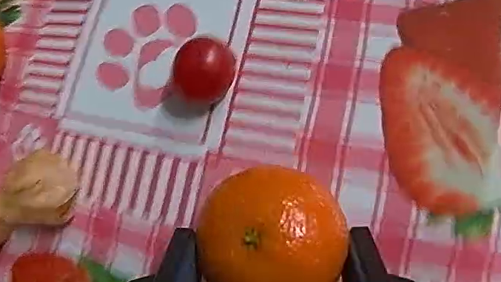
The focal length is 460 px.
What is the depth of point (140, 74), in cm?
17.4
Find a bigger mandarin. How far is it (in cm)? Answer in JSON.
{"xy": [270, 225], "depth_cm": 10.4}
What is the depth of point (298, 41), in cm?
16.2
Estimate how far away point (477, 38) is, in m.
0.15
